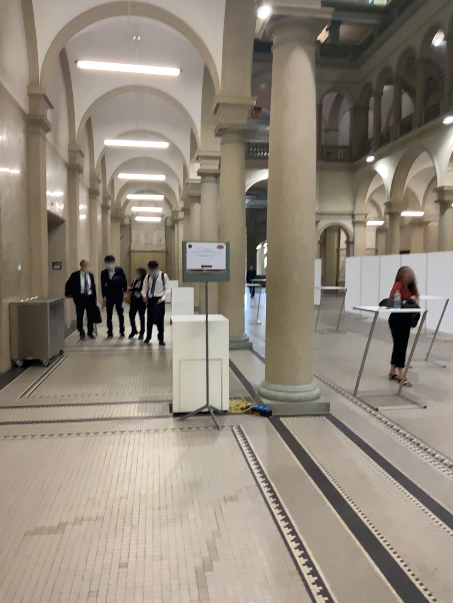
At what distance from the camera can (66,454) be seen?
4094 mm

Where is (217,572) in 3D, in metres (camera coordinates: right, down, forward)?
(-0.04, 1.38, 2.49)

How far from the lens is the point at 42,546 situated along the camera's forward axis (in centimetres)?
276

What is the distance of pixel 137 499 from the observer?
334 cm

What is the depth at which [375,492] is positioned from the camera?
11.3ft

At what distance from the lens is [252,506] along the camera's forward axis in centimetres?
325

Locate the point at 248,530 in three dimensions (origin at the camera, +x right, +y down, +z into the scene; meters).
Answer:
(0.13, 1.39, 2.95)

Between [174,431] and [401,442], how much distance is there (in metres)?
2.09

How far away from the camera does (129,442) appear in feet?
14.5

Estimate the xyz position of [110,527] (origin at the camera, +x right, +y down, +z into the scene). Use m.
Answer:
(-0.68, 1.38, 2.98)

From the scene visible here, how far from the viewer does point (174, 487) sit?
11.5 feet

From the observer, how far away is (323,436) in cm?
463

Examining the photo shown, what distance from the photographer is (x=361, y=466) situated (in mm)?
3918

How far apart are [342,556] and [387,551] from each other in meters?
0.26
